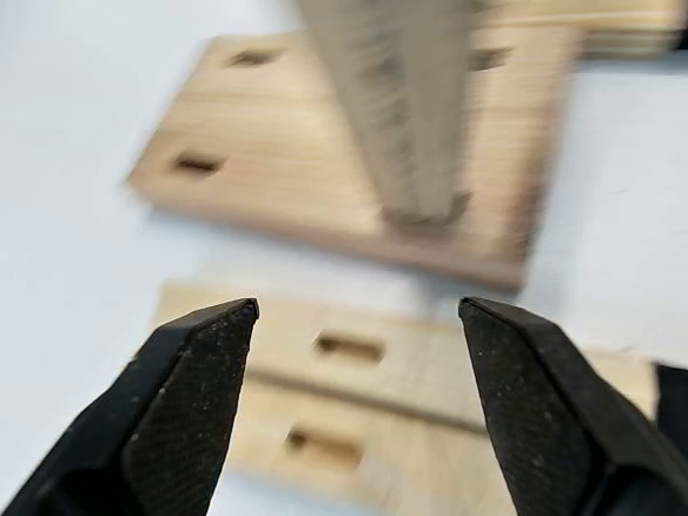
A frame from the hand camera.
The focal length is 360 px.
So how far away from us is the spot at (x=359, y=407) in this picture?
=> Approx. 13.5 cm.
So how far away from us is the spot at (x=207, y=378) in this picture?
=> Approx. 7.1 cm.
Say which is nearer to the lens: the spot at (x=579, y=310) or the spot at (x=194, y=424).
=> The spot at (x=194, y=424).
How far back from the lens is the spot at (x=173, y=365)?
=> Approx. 6.1 cm.
What depth does the camera see the spot at (x=535, y=336) at?
=> Approx. 6.6 cm.
How far from the camera would you say the spot at (x=449, y=204) is?
=> Approx. 14.4 cm.
